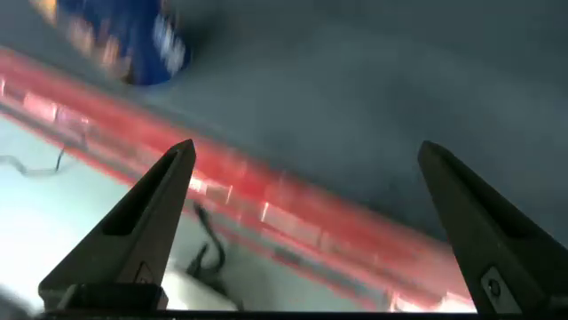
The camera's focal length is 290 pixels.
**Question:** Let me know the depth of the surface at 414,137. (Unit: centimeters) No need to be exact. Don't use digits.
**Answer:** twenty centimetres

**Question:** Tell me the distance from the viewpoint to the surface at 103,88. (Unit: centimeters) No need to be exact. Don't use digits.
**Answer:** twenty-three centimetres

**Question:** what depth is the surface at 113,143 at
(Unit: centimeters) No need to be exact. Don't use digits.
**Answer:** twenty-three centimetres

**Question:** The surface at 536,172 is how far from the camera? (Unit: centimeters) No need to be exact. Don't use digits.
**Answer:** eighteen centimetres

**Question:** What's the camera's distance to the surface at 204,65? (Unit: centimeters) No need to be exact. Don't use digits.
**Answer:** twenty-three centimetres

